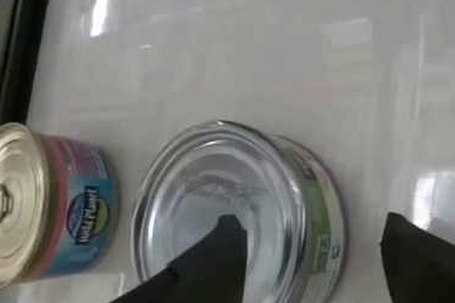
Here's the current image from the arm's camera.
If this photo were flipped left-to-right, on which side would the gold pull-tab tin seen at (30, 209) appear, right or left? -> Right.
Where, left or right, would the gold pull-tab tin seen at (30, 209) be in a top-bottom flipped copy of the picture? -> Left.
